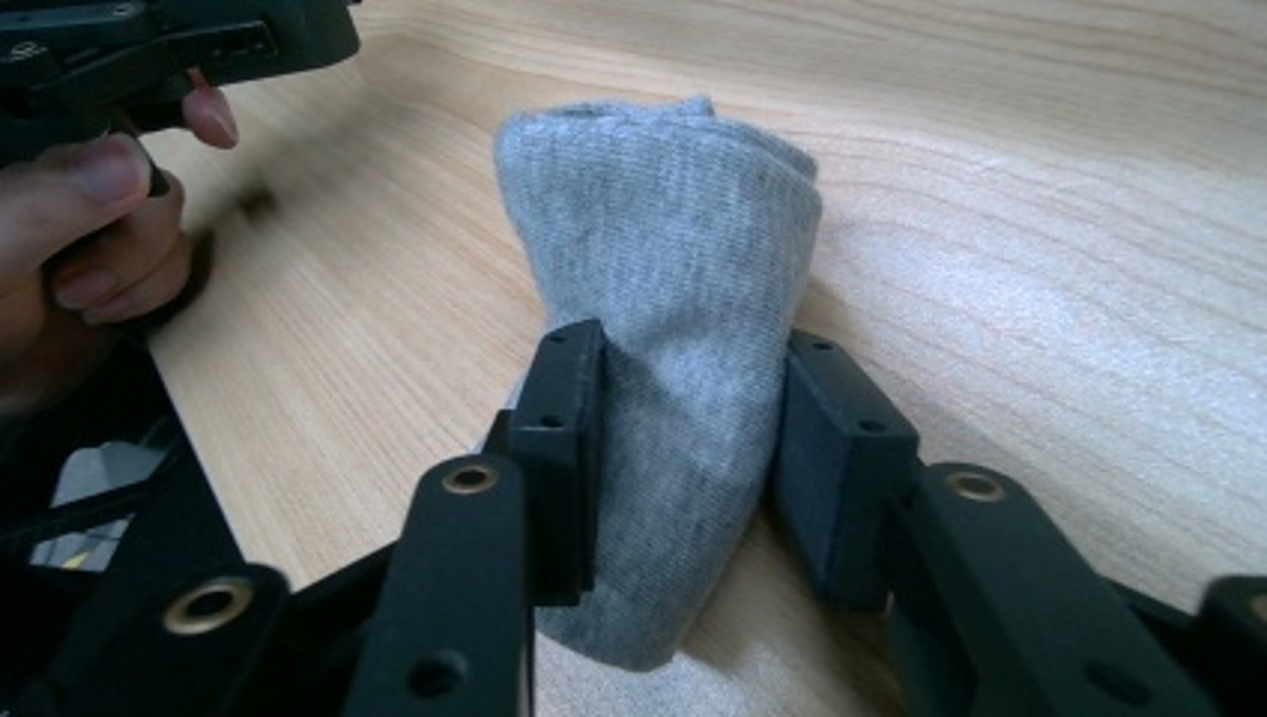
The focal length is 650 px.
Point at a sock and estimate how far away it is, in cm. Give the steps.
Position in the image: (673, 345)
Edges: (651, 110), (697, 609)
Apparent size = √((697 - 651)² + (609 - 110)²) = 501 px
Actual size ≈ 6.6 cm
Depth = focal length × actual size / apparent size = 650 × 6.6 / 501 = 8.6 cm
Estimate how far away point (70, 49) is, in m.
0.149
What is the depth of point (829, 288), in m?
0.118
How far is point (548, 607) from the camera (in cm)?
8.3
